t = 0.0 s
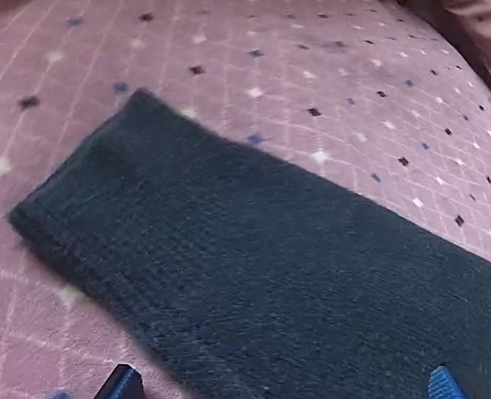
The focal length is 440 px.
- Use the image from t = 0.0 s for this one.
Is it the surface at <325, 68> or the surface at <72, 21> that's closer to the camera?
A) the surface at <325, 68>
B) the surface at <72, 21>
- B) the surface at <72, 21>
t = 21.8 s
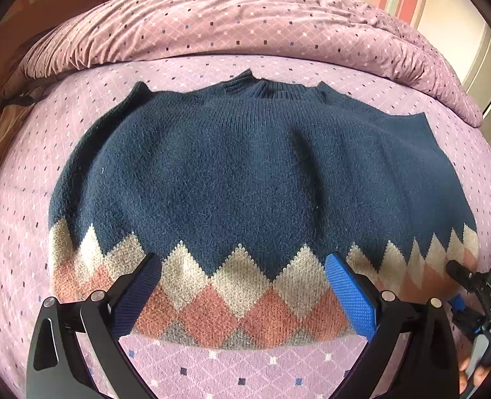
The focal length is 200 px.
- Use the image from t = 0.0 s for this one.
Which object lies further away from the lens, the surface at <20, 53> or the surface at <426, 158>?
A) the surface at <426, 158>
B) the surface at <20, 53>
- A) the surface at <426, 158>
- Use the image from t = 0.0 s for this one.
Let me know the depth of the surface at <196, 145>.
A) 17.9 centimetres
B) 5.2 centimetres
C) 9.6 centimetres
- A) 17.9 centimetres
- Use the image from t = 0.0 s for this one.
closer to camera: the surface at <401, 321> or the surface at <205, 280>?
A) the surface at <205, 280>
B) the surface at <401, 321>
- A) the surface at <205, 280>
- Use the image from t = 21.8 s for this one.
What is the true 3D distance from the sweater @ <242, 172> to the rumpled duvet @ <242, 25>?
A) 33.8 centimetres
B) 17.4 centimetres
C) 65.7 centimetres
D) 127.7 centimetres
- A) 33.8 centimetres
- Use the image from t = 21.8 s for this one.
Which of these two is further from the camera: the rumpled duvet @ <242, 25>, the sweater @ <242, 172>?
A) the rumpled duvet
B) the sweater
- A) the rumpled duvet
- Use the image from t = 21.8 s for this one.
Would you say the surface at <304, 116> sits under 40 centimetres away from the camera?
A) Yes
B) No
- A) Yes
